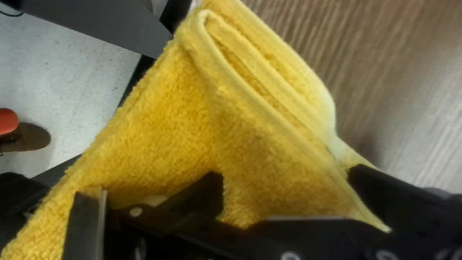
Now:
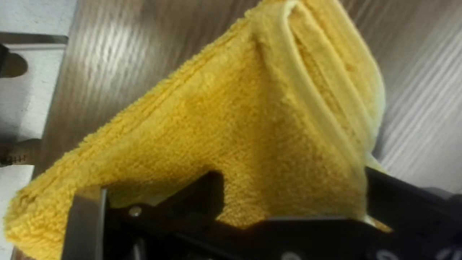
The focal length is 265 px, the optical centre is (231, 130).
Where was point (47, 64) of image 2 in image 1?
[70, 136]
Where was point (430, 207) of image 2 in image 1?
on the gripper
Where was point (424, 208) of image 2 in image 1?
on the gripper
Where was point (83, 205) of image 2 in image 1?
on the gripper
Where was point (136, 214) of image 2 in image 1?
on the gripper
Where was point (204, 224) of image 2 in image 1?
on the gripper
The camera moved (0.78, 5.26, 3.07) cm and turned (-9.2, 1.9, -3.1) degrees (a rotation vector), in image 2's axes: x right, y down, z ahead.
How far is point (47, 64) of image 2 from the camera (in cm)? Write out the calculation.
Match in image 1: (70, 136)
Lens distortion: small
Without the rotation = (70, 136) rotated by (9.2, -1.9, 3.1) degrees = (57, 84)
Parallax in y = 84 − 64 = 20 px
Pixels from centre = 84 − 130 = -46 px
Depth = (focal length × move down − pixels from centre × move ahead) / parallax = (265 × 5.26 − (-46) × 3.07) / 20 = (1393.9 − (-141.22)) / 20 = 1535.12 / 20 = 76.8 cm
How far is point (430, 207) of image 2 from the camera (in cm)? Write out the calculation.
Match in image 1: it moves with the camera, so can't triangulate
Depth by eye ≈ 9.7 cm
